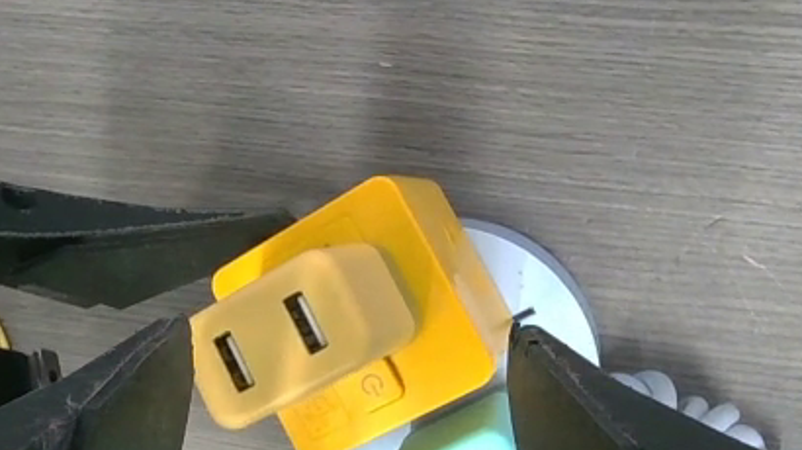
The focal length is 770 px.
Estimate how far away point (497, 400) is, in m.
0.219
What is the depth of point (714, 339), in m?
0.266
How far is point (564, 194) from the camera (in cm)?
26.8
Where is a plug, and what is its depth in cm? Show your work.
Position in the image: (327, 312)
Edges: (266, 277), (324, 385)
Size in the image = √((324 - 266)² + (385 - 277)²) = 123 px
Physical size ≈ 2.6 cm
Distance from the camera = focal length × physical size / size in the image = 770 × 2.6 / 123 = 16.3 cm
